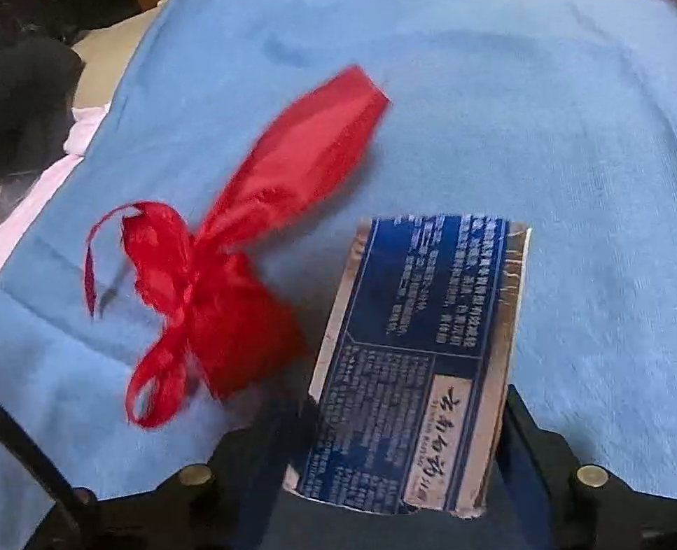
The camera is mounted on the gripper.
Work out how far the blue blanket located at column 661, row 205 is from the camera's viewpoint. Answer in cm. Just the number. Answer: 15.5
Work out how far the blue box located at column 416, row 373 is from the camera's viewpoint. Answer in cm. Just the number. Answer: 10.8
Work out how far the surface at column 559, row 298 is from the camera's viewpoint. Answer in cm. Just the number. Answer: 15.0
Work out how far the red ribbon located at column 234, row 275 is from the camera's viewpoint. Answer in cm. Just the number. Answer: 18.0
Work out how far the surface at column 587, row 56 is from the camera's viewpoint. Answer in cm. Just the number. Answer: 24.7
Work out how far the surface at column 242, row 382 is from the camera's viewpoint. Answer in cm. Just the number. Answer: 16.4
